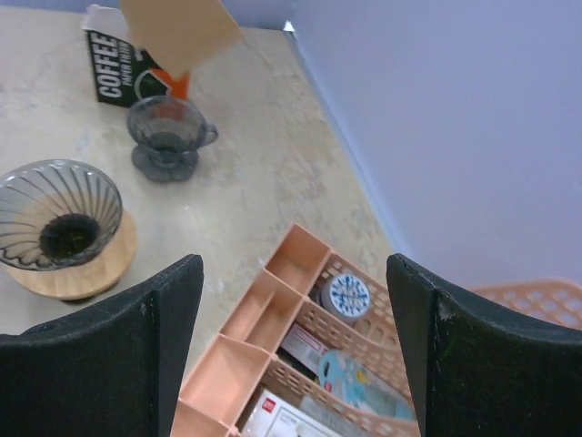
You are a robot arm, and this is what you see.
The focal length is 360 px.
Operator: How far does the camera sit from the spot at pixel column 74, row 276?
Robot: Roughly 0.349 m.
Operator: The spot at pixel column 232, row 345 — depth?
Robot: It's roughly 0.423 m from the lens.
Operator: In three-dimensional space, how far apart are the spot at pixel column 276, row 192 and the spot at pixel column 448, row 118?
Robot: Looks like 0.291 m.
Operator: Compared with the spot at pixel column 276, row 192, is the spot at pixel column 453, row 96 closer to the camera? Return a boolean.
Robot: true
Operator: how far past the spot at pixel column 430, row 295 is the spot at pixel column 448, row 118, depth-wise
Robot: My estimate is 0.434 m.
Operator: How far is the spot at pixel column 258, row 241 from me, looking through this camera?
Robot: It's roughly 0.547 m from the lens.
